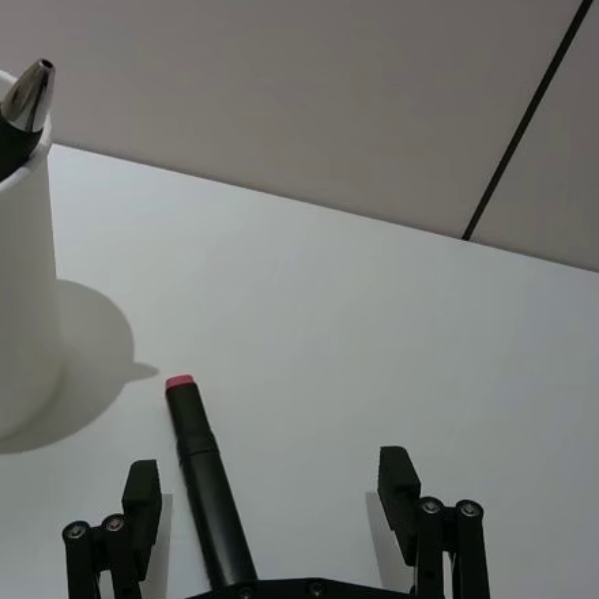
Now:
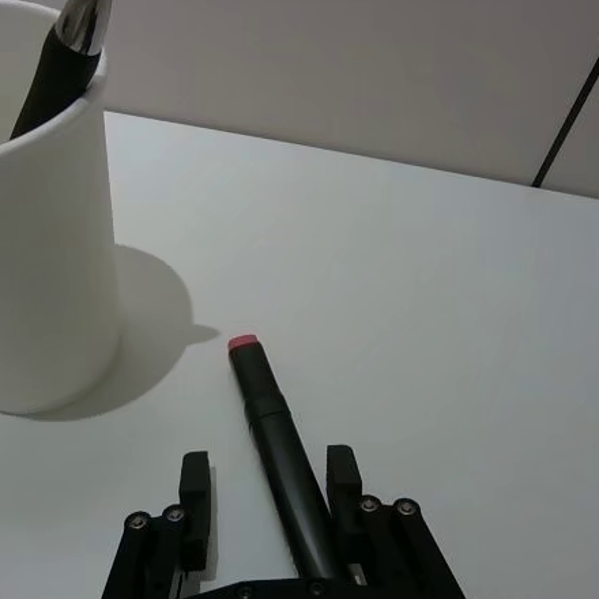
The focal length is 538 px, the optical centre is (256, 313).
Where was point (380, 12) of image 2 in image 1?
[322, 76]
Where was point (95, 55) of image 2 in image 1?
[38, 131]
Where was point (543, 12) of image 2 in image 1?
[466, 87]
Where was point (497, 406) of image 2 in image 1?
[414, 446]
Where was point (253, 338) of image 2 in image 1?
[189, 378]
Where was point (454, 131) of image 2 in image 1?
[390, 184]
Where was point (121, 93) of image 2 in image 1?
[78, 129]
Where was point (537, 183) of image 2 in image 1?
[466, 236]
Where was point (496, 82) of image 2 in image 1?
[426, 144]
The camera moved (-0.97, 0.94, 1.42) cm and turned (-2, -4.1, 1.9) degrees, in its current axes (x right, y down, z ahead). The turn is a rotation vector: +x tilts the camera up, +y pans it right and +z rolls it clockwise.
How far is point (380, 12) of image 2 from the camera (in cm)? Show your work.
Same point in image 1: (322, 76)
Lens distortion: small
Corrected for the turn = (322, 76) rotated by (2, 4.1, -1.9) degrees = (354, 48)
Disparity in y = 48 - 12 = 36 px
Pixels from centre = 48 - 313 = -265 px
Depth = (focal length * move down - pixels from centre * move ahead) / disparity = (538 * 0.94 - (-265) * 1.42) / 36 = (505.72 - (-376.3)) / 36 = 882.02 / 36 = 24.5 cm
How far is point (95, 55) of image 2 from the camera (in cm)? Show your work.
Same point in image 1: (38, 131)
Lens distortion: small
Corrected for the turn = (38, 131) rotated by (2, 4.1, -1.9) degrees = (73, 122)
Disparity in y = 122 - 55 = 67 px
Pixels from centre = 122 - 313 = -191 px
Depth = (focal length * move down - pixels from centre * move ahead) / disparity = (538 * 0.94 - (-191) * 1.42) / 67 = (505.72 - (-271.22)) / 67 = 776.94 / 67 = 11.6 cm
